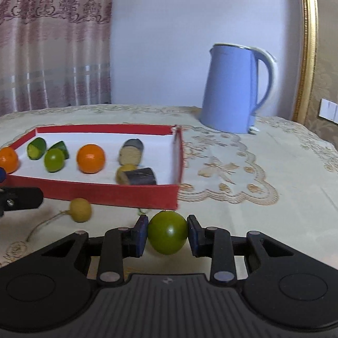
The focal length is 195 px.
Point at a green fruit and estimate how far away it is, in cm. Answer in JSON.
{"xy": [168, 235], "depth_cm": 12.6}
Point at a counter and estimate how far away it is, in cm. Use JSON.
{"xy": [286, 182], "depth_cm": 27.8}
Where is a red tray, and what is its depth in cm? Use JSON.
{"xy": [107, 191], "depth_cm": 20.0}
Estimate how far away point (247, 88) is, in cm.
41.5
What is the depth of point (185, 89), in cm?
109.1
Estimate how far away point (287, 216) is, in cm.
21.1
